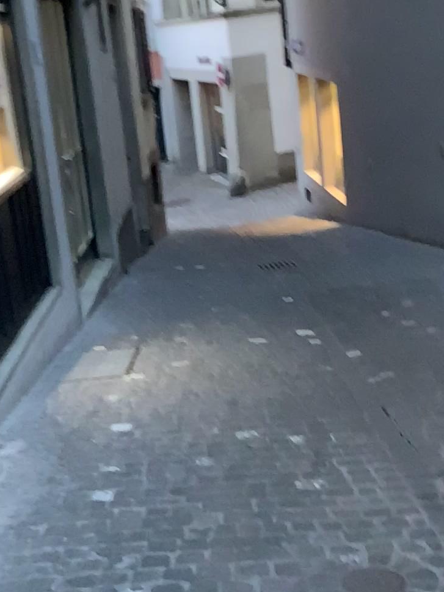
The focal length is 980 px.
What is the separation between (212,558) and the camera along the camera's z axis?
10.2 ft

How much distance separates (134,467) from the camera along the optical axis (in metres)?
4.02

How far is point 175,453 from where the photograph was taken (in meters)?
4.15

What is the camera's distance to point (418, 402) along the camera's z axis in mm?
4616

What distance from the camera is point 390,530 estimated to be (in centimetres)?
327

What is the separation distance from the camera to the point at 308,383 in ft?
16.6
